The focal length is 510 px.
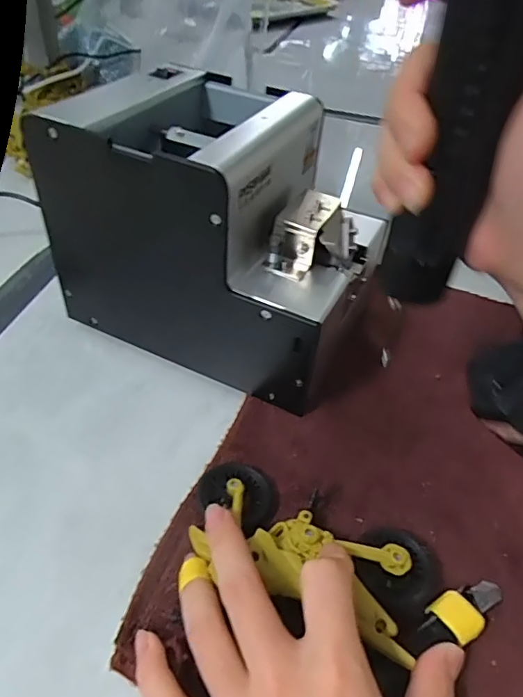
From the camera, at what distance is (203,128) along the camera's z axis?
352 mm

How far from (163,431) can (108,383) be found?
5.4cm

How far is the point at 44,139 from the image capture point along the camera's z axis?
26.6 cm

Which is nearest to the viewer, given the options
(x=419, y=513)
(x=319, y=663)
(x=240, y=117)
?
(x=319, y=663)

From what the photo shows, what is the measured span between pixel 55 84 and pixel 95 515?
23.06 inches

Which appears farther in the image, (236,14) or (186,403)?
(236,14)

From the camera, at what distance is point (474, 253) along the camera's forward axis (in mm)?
219

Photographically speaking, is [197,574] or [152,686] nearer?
[152,686]

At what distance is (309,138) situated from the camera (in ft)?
1.021

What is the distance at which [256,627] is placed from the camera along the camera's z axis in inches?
7.63

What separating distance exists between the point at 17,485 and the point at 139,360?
10.6cm

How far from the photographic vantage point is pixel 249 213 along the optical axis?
0.955ft

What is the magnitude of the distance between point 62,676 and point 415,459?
0.673ft

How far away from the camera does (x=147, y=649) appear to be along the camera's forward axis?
0.674 ft

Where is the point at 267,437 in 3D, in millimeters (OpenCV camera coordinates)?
(3, 52, 297)

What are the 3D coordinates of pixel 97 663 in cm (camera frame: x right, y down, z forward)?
(-7.0, 13.5, 21.7)

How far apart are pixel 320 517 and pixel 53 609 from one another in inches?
5.28

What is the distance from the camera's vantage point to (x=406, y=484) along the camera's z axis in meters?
0.284

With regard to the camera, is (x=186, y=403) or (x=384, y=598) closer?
(x=384, y=598)

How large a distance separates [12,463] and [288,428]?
156 mm

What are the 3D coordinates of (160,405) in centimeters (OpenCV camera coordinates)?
(-6.3, 3.6, 31.7)

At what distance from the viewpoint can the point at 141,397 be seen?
0.320 m

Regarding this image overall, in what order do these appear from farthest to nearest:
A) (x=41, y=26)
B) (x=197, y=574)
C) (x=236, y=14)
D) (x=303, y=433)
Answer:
(x=41, y=26) → (x=236, y=14) → (x=303, y=433) → (x=197, y=574)
